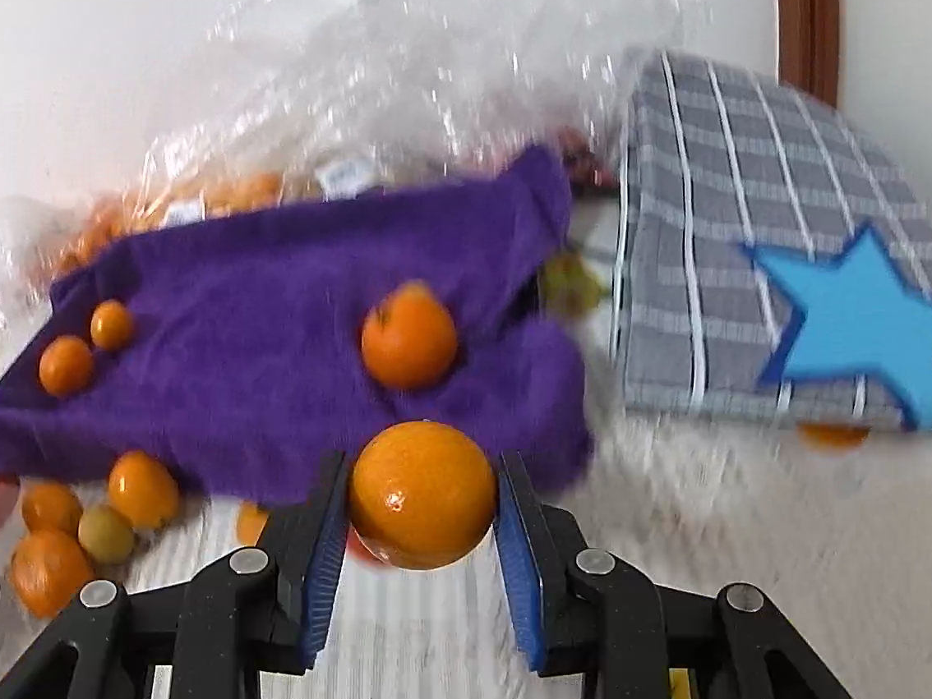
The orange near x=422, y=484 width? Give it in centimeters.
Maybe 3 centimeters.
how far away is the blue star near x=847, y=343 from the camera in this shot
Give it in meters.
It's 0.17 meters away.
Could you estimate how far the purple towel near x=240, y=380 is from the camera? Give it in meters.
Roughly 0.26 meters from the viewpoint.
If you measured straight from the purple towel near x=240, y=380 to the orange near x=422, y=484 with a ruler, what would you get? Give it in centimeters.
Straight line: 18 centimeters.
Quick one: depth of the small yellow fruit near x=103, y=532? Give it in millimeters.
Around 176 millimeters.
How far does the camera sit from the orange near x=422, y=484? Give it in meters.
The depth is 0.10 meters.
